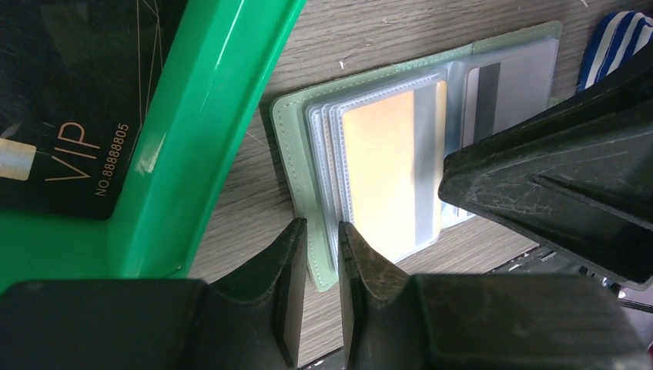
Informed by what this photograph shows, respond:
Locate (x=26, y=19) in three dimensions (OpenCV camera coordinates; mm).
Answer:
(-72, -40, 79)

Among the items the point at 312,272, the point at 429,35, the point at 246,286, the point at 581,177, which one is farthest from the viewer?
the point at 312,272

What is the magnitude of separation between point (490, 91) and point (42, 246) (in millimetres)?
182

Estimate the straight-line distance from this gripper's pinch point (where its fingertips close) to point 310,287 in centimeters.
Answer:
4.7

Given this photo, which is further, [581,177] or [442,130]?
[442,130]

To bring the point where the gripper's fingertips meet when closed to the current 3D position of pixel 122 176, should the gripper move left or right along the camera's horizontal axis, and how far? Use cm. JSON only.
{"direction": "left", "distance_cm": 6.2}

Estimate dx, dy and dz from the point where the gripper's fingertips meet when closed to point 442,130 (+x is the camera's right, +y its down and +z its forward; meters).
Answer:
(0.056, -0.044, 0.004)

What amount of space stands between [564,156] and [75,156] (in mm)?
162

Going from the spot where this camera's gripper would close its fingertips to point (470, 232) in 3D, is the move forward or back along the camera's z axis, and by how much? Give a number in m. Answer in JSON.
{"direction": "forward", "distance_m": 0.070}

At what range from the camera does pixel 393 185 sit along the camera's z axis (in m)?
0.154

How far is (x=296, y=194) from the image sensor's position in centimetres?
14.3

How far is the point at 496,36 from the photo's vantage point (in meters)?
0.158

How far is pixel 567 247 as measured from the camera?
0.433ft

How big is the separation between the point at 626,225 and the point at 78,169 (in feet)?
0.624

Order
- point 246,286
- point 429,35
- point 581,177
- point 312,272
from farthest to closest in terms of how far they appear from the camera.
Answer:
point 312,272
point 429,35
point 581,177
point 246,286

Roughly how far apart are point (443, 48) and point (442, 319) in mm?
147

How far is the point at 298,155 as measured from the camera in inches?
5.33

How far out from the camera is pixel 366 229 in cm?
15.8

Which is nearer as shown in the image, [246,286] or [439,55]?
[246,286]

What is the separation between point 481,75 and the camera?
0.504ft

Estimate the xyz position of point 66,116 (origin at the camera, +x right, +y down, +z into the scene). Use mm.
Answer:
(-72, -19, 91)

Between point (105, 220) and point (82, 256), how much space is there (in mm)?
20

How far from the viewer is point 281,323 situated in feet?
0.226

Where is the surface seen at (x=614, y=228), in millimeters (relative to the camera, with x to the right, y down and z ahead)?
(111, 16, 127)

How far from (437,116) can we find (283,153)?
70mm

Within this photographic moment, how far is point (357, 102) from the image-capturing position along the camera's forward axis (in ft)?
0.419
